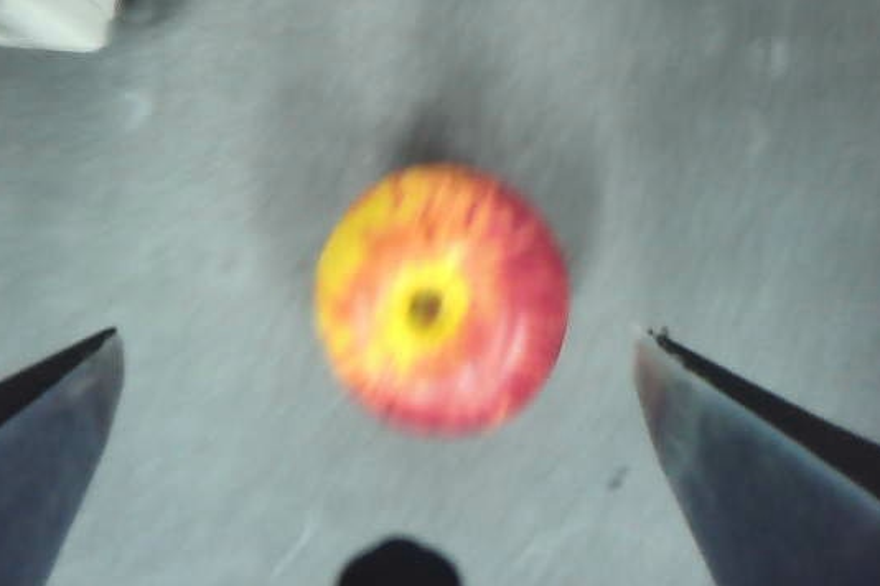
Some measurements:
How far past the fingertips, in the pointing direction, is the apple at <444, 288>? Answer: 6.3 centimeters.
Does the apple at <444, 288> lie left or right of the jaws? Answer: Right.
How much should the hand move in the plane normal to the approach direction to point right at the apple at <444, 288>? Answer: Right: 1.5 centimeters, down: 2.1 centimeters.
